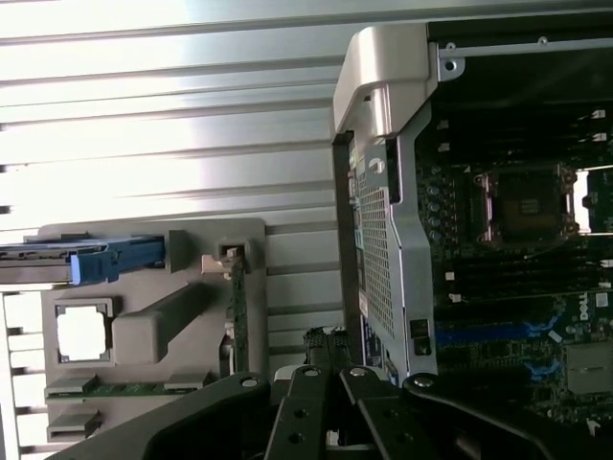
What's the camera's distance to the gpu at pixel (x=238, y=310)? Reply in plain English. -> The gpu at pixel (x=238, y=310) lies at roughly 29.9 centimeters from the camera.
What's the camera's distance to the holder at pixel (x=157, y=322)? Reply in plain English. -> The holder at pixel (x=157, y=322) lies at roughly 22.7 centimeters from the camera.
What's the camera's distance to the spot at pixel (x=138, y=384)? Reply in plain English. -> The spot at pixel (x=138, y=384) lies at roughly 35.9 centimeters from the camera.
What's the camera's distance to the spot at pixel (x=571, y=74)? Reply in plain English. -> The spot at pixel (x=571, y=74) lies at roughly 26.8 centimeters from the camera.
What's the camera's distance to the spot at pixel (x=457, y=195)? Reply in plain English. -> The spot at pixel (x=457, y=195) lies at roughly 34.9 centimeters from the camera.
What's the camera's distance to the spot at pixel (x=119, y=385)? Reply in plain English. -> The spot at pixel (x=119, y=385) lies at roughly 35.8 centimeters from the camera.
